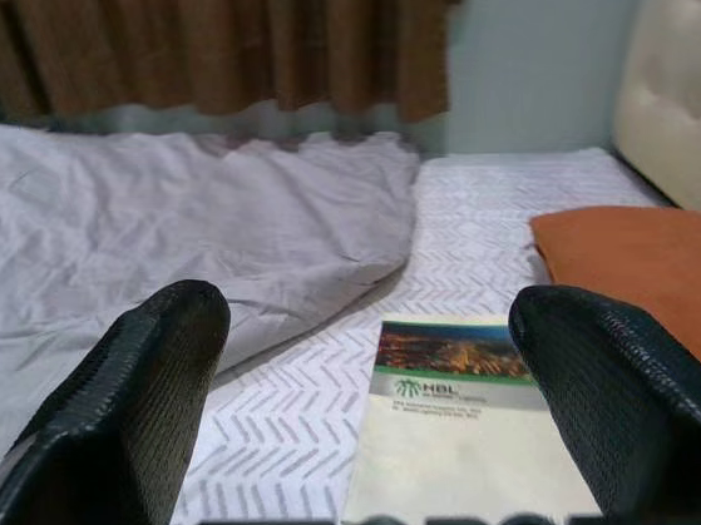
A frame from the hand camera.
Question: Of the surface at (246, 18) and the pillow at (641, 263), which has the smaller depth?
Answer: the pillow at (641, 263)

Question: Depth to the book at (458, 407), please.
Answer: 48.7cm

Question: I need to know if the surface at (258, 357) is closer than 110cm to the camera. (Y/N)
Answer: Y

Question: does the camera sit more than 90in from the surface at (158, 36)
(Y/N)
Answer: N

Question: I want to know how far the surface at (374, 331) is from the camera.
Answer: 59.9cm

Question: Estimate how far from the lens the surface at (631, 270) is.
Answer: 49.3cm

